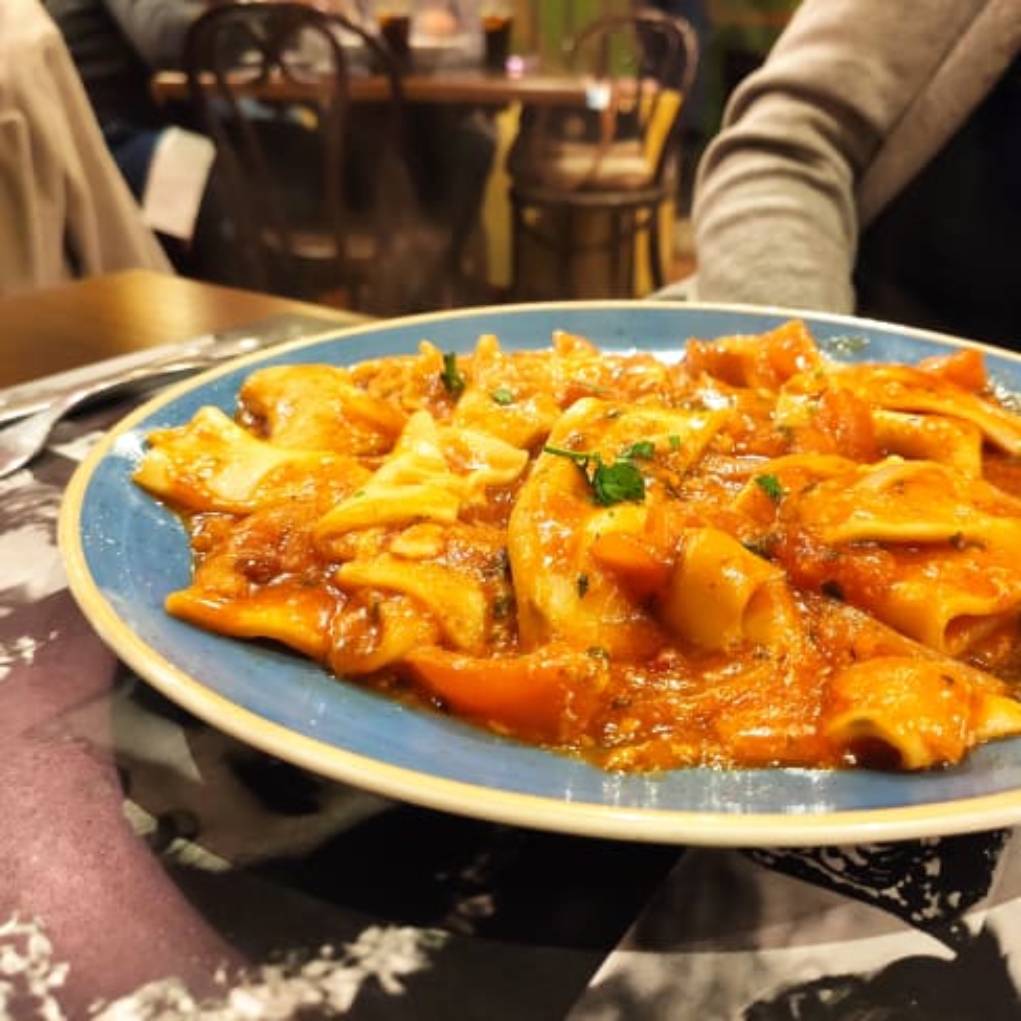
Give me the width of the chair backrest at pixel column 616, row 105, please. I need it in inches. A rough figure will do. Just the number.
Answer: 16
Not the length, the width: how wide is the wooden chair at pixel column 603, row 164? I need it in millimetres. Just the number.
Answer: 467
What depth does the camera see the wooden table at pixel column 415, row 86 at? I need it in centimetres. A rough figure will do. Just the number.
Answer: 383
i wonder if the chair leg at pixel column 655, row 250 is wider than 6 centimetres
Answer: no
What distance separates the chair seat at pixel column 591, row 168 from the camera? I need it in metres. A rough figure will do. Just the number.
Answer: 4.23
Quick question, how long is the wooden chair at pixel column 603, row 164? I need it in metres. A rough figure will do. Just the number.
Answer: 0.85
